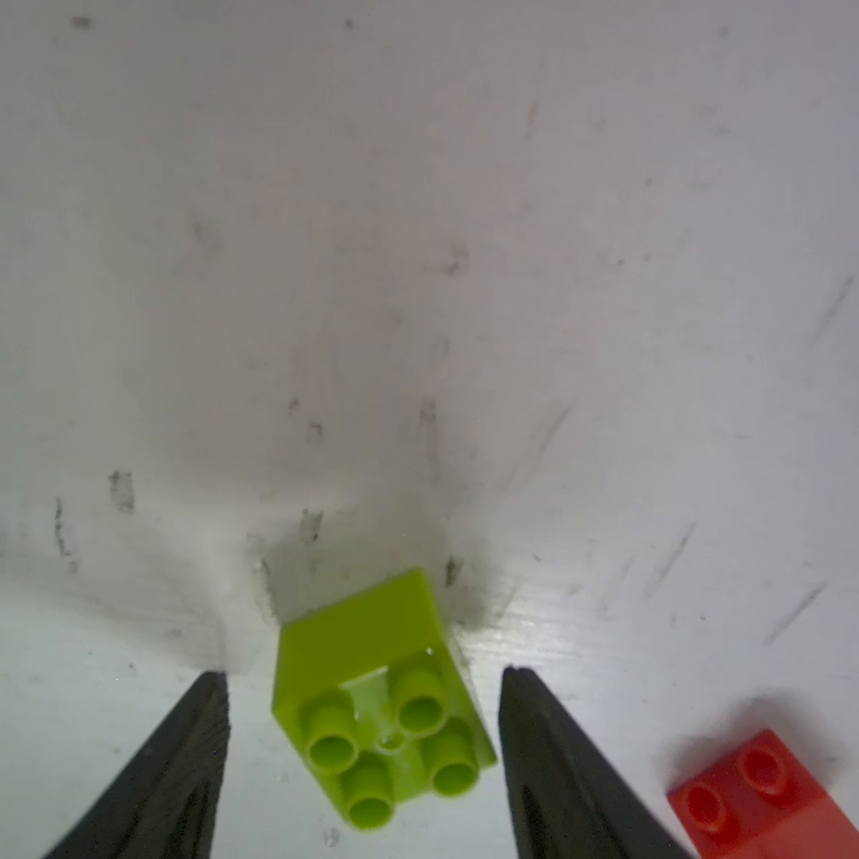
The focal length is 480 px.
<question>If the green brick at [376, 714] slides left in the image, does the sideways gap between it and the red lego at [753, 809] get smaller?</question>
<answer>no</answer>
<question>If I poke the right side of the red lego at [753, 809], as seen in the image, does it move closer to the green brick at [376, 714]?</question>
<answer>yes</answer>
